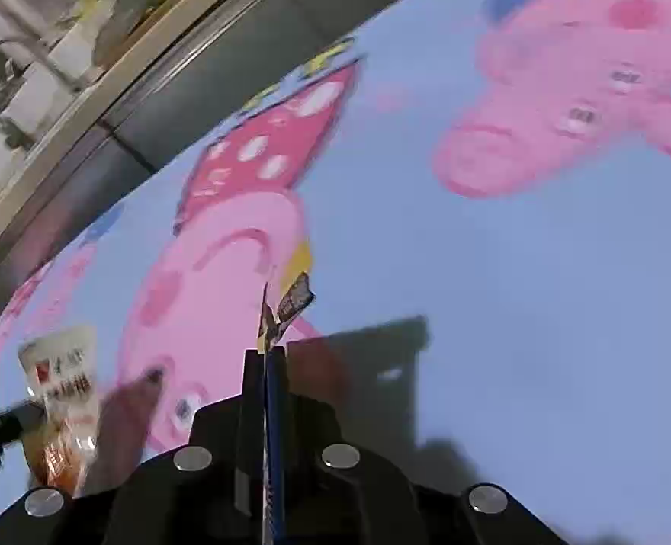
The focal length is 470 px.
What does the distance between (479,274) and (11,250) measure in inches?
36.29

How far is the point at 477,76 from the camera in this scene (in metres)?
0.248

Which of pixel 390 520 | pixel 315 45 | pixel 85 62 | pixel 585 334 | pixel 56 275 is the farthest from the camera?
pixel 85 62

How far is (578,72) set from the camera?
0.199 metres

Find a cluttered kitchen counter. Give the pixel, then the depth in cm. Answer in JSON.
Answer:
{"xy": [73, 119], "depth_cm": 68.7}

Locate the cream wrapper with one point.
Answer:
(62, 371)

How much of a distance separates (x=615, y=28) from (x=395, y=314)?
19.2cm

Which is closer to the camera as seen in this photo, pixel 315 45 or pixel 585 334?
pixel 585 334

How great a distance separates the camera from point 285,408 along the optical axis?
9.4cm

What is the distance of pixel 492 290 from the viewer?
0.579 feet

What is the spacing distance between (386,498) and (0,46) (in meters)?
1.533

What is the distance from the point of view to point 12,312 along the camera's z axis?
70.1 centimetres

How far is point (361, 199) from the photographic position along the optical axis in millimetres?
256

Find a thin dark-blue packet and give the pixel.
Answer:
(287, 306)

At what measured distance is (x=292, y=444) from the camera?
0.273 feet

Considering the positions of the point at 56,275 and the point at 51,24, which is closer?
the point at 56,275

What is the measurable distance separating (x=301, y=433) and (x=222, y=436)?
1.6 cm

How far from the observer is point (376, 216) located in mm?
241

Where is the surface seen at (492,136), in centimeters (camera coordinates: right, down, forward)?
(7.9, -6.5, 21.7)

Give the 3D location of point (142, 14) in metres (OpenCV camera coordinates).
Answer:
(-0.409, -0.574, 0.865)
